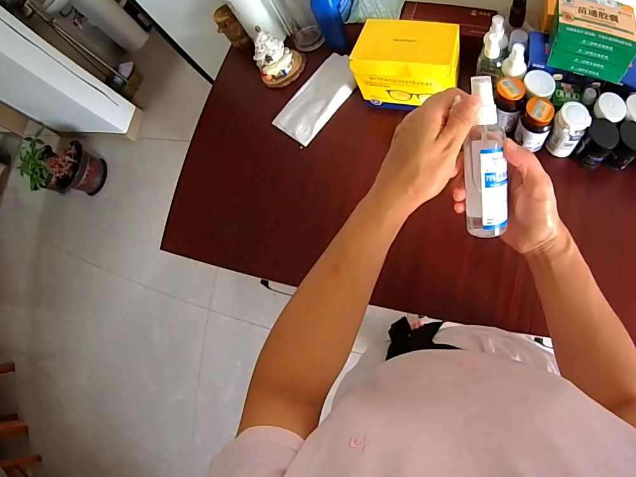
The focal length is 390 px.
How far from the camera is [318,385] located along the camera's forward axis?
1.059ft

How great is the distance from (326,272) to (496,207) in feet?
0.528

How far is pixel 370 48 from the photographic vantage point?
501 millimetres

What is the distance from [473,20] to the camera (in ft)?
1.761

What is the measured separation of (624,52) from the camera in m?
0.334

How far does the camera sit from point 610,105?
1.354 feet

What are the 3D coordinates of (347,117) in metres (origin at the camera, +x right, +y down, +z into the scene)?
(0.043, -0.203, 0.636)

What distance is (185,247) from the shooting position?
0.686m

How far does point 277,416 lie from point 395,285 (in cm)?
32.5

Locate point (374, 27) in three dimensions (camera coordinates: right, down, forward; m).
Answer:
(0.069, -0.316, 0.523)

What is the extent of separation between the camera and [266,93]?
0.700 m

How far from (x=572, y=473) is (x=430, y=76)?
0.488m

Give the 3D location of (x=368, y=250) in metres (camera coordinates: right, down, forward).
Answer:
(0.040, 0.009, 0.313)

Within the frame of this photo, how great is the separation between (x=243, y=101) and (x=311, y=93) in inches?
5.55

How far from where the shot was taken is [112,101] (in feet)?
5.627

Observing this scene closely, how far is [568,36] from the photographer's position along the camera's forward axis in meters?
0.363

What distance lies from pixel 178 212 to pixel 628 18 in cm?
79.3

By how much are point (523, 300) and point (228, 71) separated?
697mm
